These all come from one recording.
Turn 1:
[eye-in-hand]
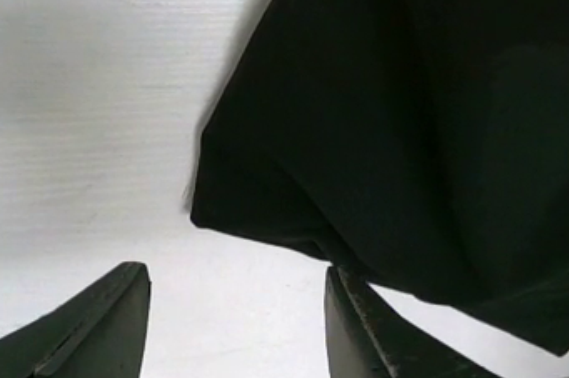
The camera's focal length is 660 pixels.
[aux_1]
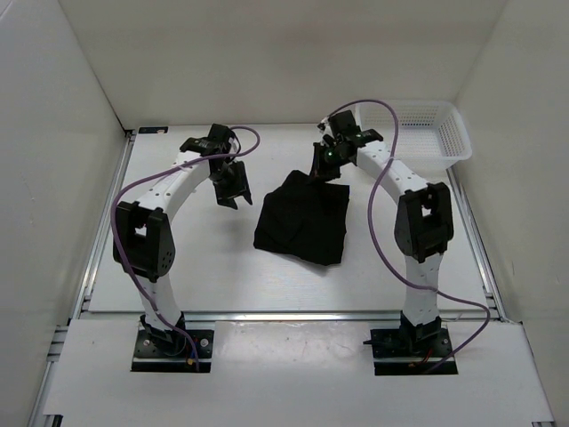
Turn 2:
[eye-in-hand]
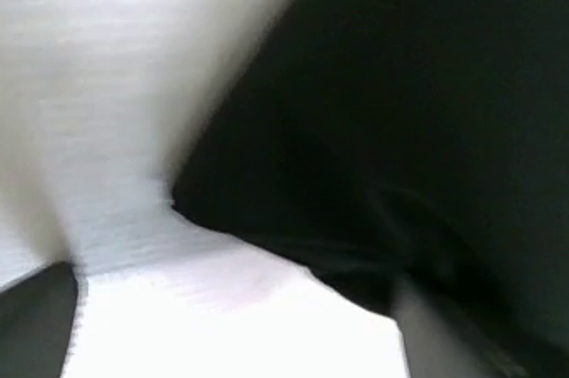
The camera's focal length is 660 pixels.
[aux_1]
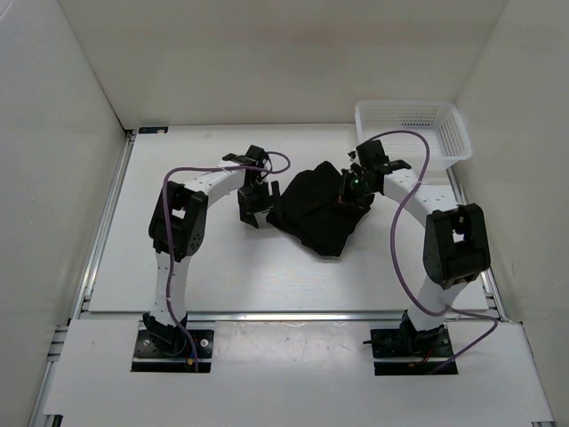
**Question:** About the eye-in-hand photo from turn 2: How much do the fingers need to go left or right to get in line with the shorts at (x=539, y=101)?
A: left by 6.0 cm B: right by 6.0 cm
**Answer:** B

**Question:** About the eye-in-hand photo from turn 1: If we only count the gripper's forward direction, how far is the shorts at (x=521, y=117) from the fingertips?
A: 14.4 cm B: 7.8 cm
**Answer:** B

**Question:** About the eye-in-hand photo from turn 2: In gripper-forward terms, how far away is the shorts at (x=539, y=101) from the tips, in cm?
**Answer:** 1.5 cm

